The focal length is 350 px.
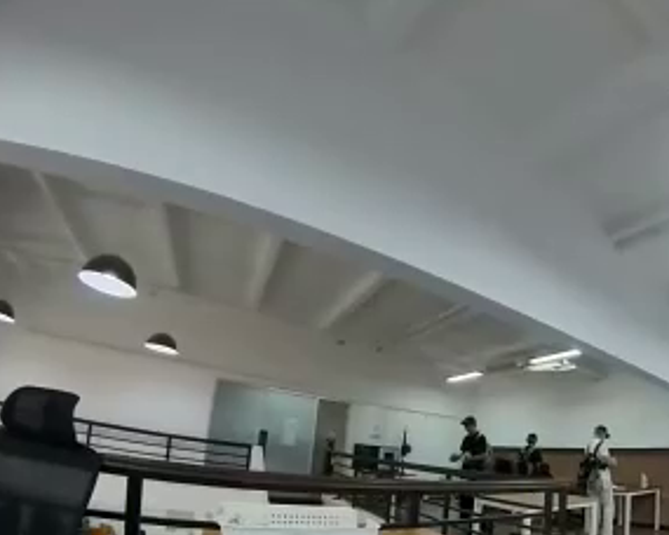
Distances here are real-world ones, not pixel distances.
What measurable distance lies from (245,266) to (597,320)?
5.11 metres

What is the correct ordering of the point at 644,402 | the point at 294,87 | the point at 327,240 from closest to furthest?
the point at 327,240 → the point at 294,87 → the point at 644,402

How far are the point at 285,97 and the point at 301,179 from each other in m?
0.59

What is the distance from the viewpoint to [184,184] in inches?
71.04

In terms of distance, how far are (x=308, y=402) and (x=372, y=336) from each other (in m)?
1.81

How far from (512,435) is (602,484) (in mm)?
2109

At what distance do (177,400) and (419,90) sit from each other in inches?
250.41

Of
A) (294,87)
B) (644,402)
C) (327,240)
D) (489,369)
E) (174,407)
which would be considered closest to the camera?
(327,240)

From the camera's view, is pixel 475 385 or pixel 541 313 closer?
pixel 541 313

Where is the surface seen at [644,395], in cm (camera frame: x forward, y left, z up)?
(386.4, -476.7, -179.0)

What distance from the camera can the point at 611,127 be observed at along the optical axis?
2.31 metres

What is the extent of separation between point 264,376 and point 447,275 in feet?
17.88

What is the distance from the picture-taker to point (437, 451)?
557.8cm

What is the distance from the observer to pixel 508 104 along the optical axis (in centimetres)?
258.5

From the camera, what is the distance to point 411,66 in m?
2.64

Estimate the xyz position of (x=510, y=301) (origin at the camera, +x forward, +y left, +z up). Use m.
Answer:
(2.174, -1.138, -0.183)

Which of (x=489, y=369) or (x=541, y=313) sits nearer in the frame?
(x=541, y=313)

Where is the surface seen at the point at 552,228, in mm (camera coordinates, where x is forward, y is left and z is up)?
(2669, -1752, 426)

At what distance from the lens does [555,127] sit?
2.56m

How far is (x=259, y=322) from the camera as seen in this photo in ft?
23.50

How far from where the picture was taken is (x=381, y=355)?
22.013 feet

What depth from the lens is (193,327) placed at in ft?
22.49

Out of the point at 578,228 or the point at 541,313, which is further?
the point at 578,228
